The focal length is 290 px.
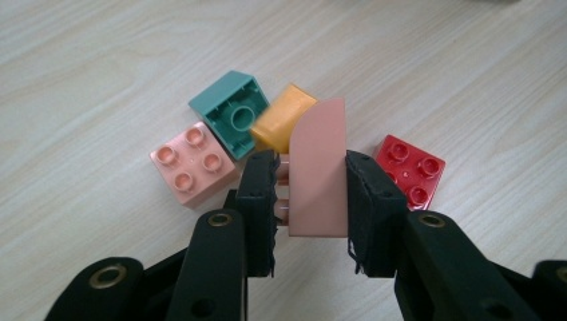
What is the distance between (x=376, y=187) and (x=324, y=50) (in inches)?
5.01

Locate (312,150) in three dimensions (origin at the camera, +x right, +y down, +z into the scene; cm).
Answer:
(1.0, -0.3, 9.8)

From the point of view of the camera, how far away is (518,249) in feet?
0.490

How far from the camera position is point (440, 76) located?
176mm

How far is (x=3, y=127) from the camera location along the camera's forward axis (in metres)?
0.168

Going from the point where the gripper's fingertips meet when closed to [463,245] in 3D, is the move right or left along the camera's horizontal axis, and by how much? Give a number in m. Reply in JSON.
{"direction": "right", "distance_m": 0.030}

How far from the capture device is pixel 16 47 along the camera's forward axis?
0.183 metres

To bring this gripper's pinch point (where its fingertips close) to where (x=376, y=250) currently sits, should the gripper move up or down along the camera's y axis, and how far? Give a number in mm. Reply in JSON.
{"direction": "down", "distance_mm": 17}

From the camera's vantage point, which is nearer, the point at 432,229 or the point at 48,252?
the point at 432,229

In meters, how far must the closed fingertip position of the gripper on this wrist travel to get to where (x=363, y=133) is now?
0.068

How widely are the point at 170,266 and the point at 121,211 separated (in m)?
0.105

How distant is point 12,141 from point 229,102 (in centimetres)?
13.2

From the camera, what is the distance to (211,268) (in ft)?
0.189

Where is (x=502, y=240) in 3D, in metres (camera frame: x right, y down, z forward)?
(0.114, 0.042, 0.151)

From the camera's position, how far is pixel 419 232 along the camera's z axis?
2.65 inches

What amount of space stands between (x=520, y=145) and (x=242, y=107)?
0.518 ft

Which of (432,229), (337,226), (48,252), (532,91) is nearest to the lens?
(432,229)

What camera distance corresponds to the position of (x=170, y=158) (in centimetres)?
13.9

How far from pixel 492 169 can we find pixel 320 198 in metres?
0.124

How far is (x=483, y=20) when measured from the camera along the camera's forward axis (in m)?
0.187

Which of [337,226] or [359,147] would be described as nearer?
[337,226]

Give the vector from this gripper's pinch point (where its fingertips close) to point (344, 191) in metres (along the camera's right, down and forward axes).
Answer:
(0.010, 0.003, -0.018)

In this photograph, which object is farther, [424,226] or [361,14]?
[361,14]

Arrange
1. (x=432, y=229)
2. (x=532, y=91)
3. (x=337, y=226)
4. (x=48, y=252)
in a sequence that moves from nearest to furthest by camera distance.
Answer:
(x=432, y=229) → (x=337, y=226) → (x=48, y=252) → (x=532, y=91)

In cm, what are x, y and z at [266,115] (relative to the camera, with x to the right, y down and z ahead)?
(-0.8, -2.1, 13.6)

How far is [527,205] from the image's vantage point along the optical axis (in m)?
0.155

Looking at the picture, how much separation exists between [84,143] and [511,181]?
0.241 meters
